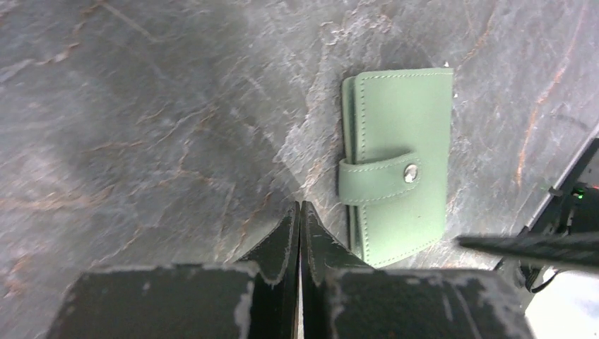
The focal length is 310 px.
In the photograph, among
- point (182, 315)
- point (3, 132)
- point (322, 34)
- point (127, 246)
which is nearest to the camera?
point (182, 315)

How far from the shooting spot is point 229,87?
0.12 meters

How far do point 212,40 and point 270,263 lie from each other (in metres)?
0.09

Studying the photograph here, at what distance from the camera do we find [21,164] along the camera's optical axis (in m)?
0.09

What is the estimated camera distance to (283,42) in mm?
131

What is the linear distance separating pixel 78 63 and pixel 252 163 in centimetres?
7.0

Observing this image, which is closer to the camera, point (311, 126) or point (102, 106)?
point (102, 106)

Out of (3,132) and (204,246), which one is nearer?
(3,132)

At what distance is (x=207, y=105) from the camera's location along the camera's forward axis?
12.0 centimetres

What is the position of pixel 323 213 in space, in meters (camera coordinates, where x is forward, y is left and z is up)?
(0.164, -0.010, -0.023)

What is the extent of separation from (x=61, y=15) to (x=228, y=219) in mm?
91

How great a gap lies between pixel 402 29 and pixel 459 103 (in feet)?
0.25

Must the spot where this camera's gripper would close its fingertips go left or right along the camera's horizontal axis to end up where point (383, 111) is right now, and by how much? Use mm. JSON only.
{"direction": "right", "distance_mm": 40}

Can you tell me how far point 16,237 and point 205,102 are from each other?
0.248ft

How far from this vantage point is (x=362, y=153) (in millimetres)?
150

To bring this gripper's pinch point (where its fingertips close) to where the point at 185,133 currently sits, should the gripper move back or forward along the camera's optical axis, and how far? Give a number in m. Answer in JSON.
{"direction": "back", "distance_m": 0.031}

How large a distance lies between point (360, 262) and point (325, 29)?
0.357 ft

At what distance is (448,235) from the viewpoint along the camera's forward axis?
23.7cm

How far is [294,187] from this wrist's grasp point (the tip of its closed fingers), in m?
0.01

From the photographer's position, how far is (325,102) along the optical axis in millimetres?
149

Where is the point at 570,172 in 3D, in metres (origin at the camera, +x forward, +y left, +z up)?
(0.354, -0.312, -0.003)

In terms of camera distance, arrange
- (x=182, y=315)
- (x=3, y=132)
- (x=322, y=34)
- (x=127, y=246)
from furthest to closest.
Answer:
(x=322, y=34) → (x=127, y=246) → (x=3, y=132) → (x=182, y=315)

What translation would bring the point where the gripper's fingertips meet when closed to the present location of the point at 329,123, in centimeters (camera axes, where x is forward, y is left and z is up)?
(0.4, -1.4, 4.2)

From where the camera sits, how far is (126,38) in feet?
0.33

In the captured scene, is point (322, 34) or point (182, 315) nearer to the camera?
point (182, 315)

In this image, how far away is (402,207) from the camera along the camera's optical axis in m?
0.17

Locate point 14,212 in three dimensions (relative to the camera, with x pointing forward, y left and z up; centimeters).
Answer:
(9.5, 9.1, -1.3)
